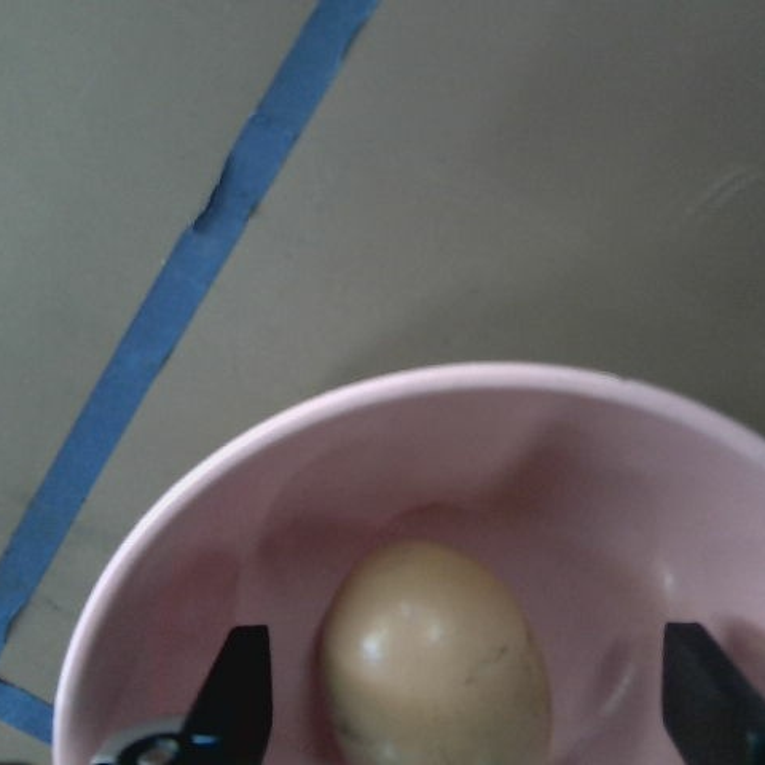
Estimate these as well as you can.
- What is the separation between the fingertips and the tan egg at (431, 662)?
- ~32 mm
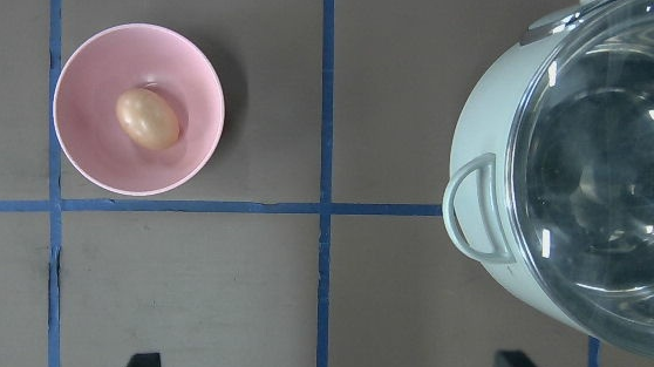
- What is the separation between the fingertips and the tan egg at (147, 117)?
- ~338 mm
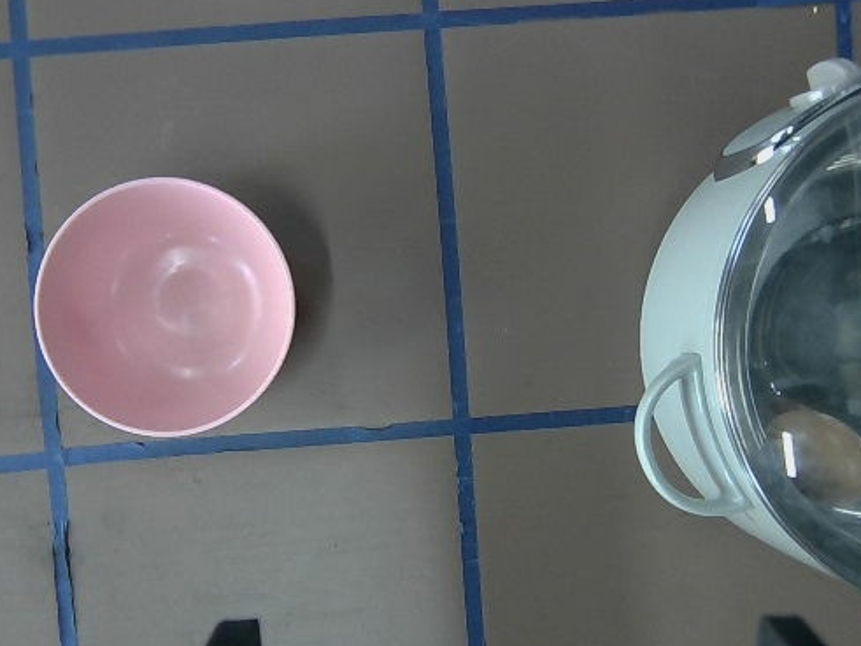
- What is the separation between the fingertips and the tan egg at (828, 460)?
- ~313 mm
